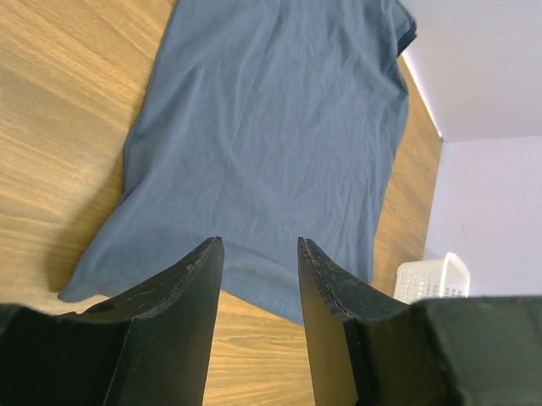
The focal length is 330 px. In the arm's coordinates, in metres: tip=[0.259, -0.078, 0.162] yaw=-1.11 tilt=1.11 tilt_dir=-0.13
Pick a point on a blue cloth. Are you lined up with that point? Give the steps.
Blue cloth: pixel (266, 134)
Spot straight below the gripper: (115, 223)
Error right in the picture ≈ 0.178 m
Error up in the picture ≈ 0.089 m
Picture right, in the arm's axes = (cos(yaw), sin(yaw)) = (cos(-1.11), sin(-1.11)) = (0.445, -0.896)
Picture up, in the arm's axes = (-sin(yaw), cos(yaw)) = (0.896, 0.445)
Move = error right × picture right + error up × picture up = 0.178 × (0.445, -0.896) + 0.089 × (0.896, 0.445) = (0.159, -0.120) m
New position = tip + move = (0.259, -0.078) + (0.159, -0.120) = (0.418, -0.198) m
Distance to move = √(0.159² + (-0.120)²) = 0.199 m
Lined up (within 0.02 m)? 0.199 ≥ 0.02, so no
